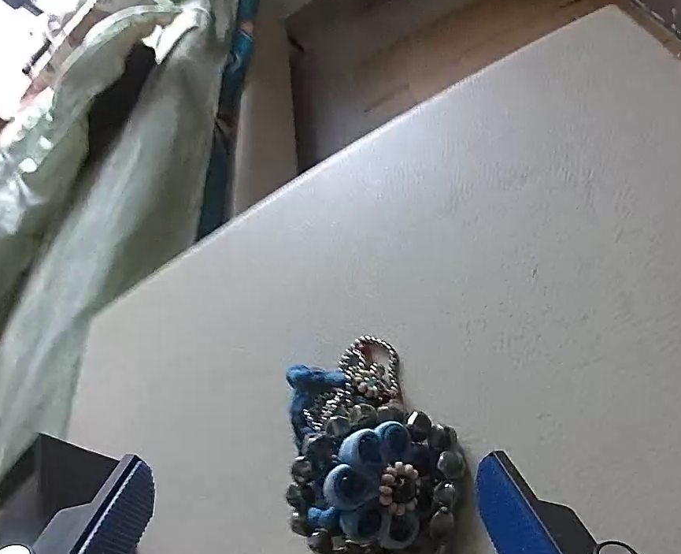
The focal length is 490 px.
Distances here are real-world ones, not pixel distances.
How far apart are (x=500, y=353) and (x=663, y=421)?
0.06m

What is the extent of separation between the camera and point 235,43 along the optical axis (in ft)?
3.32

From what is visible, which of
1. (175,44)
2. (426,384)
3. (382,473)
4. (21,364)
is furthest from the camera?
(175,44)

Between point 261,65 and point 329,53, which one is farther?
point 329,53

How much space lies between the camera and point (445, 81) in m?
1.02

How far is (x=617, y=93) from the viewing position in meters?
0.17

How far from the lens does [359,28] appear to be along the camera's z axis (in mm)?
1398

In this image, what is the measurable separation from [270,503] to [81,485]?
0.377ft

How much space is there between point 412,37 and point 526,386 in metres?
1.26

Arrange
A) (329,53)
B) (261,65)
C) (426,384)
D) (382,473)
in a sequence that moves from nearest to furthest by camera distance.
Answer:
1. (382,473)
2. (426,384)
3. (261,65)
4. (329,53)

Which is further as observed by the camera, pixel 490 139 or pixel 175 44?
pixel 175 44

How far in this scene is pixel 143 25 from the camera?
0.72m

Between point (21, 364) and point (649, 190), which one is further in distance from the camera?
point (21, 364)

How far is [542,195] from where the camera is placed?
7.00 inches

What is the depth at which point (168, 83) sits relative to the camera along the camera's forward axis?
0.72 meters

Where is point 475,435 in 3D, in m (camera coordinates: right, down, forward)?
(0.045, 0.051, 0.148)

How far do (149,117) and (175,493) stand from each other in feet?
1.92

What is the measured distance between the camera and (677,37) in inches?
26.53

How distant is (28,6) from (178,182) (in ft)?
8.58

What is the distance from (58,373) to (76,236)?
0.767 ft

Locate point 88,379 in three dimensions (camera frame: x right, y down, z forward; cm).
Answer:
(-19.7, 7.7, 33.7)

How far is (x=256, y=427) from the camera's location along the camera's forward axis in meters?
0.21

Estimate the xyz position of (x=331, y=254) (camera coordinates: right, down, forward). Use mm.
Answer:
(-5, -11, 237)
